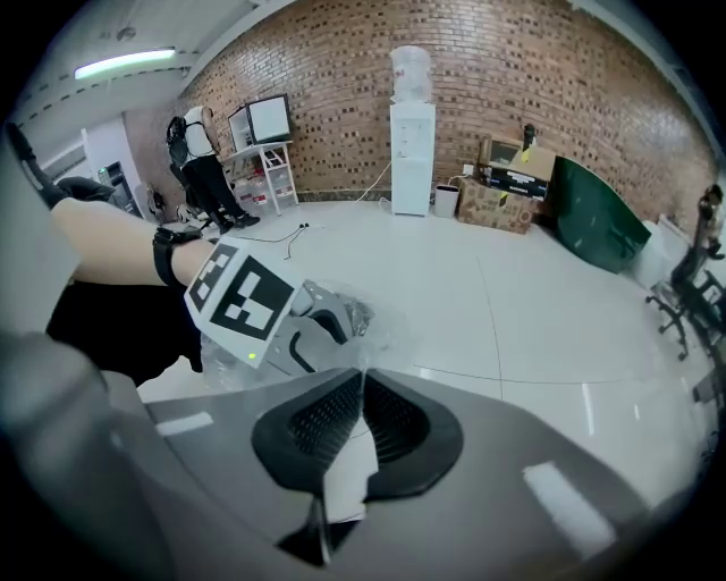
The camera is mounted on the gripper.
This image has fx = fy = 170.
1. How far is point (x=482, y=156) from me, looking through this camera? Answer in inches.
41.5 in
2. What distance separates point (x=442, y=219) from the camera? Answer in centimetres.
129.9 cm
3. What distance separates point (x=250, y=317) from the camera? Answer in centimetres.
11.1 cm
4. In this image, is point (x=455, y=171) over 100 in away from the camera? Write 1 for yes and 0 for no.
0
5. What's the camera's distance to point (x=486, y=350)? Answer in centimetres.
50.2 cm
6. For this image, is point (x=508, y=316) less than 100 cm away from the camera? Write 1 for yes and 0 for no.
1
